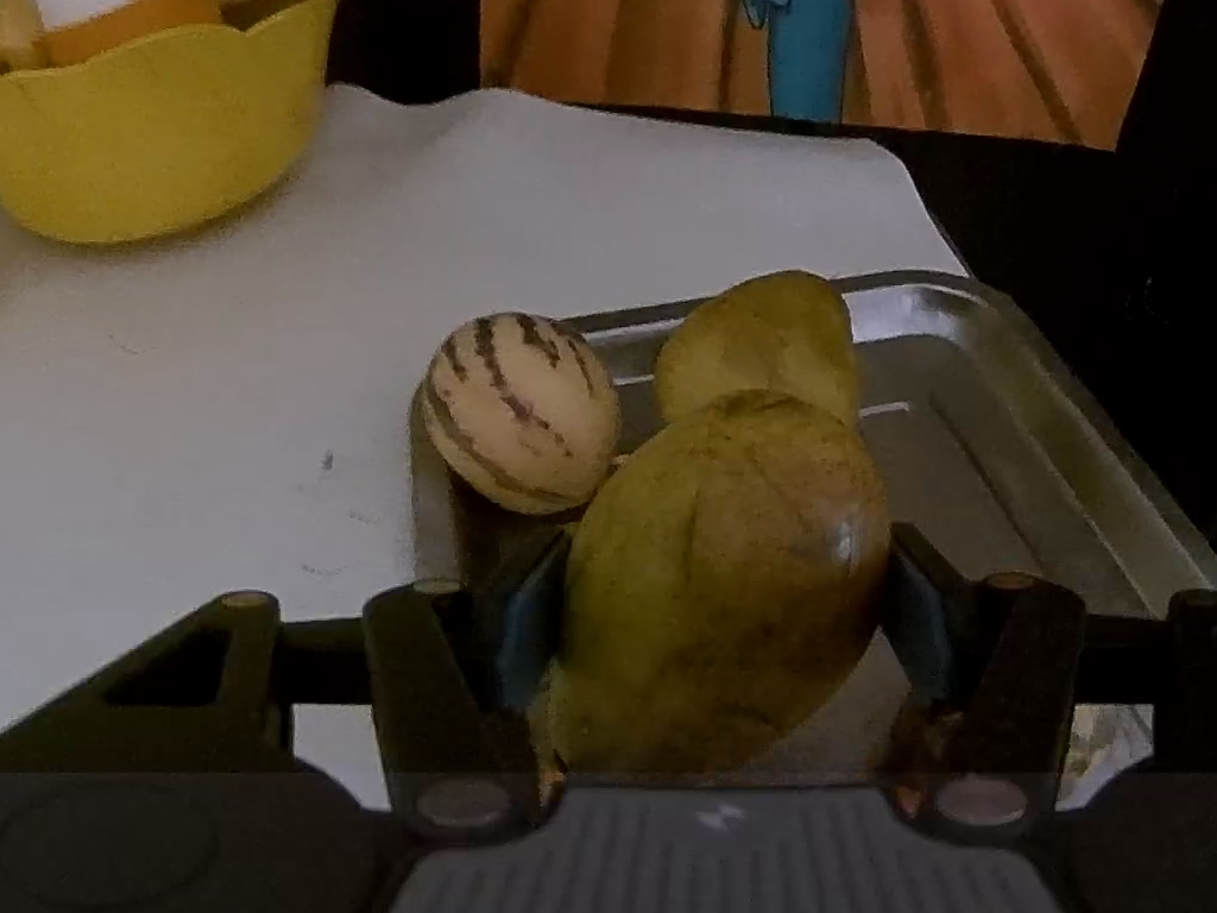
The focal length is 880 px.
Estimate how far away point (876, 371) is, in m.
0.293
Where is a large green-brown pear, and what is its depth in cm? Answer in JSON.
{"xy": [727, 579], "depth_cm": 11.8}
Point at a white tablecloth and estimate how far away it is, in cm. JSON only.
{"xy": [121, 448], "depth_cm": 22.9}
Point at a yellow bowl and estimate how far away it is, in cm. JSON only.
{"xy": [145, 115], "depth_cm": 26.5}
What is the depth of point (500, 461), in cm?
21.3
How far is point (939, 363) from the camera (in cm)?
29.7
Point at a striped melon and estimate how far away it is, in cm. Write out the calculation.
Location: (519, 413)
Opposite edges: (475, 492), (567, 331)
Size in the image = sqrt((567 - 475)^2 + (492 - 331)^2) = 185 px
Actual size ≈ 4.8 cm
Depth = focal length * actual size / size in the image = 880 * 4.8 / 185 = 22.8 cm
